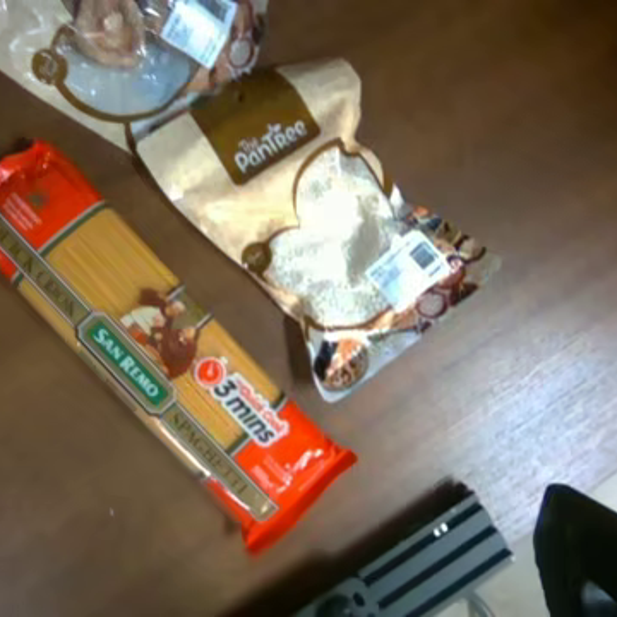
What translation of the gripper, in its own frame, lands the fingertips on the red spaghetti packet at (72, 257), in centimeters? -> 12.7 cm to the left, 5.0 cm down, 27.2 cm forward.
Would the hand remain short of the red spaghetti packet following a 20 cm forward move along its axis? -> Yes.
